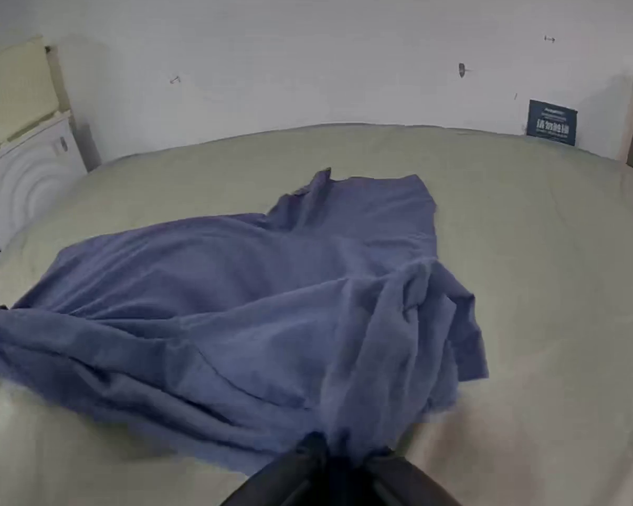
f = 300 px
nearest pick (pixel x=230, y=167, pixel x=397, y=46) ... pixel x=230, y=167
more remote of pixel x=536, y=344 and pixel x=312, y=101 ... pixel x=312, y=101
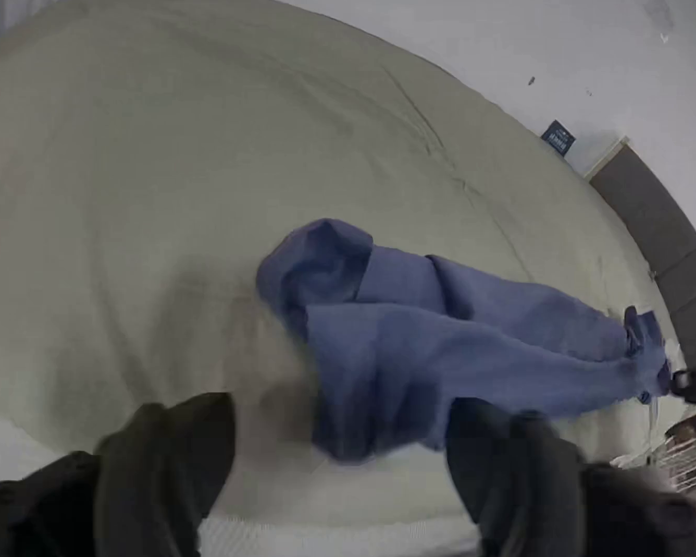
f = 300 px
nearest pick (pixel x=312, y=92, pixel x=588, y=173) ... pixel x=312, y=92
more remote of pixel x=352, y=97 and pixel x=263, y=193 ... pixel x=352, y=97
